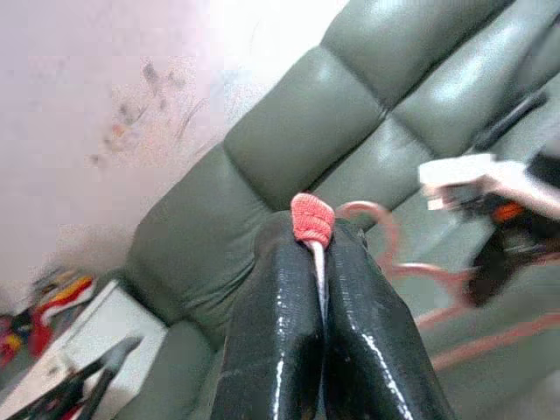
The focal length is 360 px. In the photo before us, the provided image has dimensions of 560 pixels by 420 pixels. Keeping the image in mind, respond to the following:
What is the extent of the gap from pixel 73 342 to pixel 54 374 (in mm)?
84

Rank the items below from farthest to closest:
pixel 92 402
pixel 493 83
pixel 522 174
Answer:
pixel 493 83 → pixel 92 402 → pixel 522 174

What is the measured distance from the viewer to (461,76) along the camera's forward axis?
1003 millimetres

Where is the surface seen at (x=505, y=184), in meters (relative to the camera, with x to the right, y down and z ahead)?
(0.176, -0.019, 0.277)

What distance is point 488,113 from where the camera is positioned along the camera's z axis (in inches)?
39.01

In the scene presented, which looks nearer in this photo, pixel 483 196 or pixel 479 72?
pixel 483 196

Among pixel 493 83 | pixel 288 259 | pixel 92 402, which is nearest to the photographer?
pixel 288 259

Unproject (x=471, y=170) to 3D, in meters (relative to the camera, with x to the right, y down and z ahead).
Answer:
(0.162, -0.032, 0.301)

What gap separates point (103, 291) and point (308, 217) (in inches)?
50.39

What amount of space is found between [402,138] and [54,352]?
3.826 feet

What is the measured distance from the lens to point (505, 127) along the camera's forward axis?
3.073 feet

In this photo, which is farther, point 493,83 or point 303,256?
point 493,83

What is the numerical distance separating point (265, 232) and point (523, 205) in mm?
272

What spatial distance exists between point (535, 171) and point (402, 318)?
0.286m

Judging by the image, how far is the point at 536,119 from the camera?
88.8 cm

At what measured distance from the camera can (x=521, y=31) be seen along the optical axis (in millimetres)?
959

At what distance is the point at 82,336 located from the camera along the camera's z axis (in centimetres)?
99.9

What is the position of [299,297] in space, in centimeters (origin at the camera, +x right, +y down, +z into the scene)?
(0.3, 1.6, 6.2)

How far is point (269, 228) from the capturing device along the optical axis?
0.267 ft

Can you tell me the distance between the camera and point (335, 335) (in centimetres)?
6.1

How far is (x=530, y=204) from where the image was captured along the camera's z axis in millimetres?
270

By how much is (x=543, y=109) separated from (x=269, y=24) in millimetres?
845

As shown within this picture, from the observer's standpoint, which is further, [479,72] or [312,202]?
[479,72]
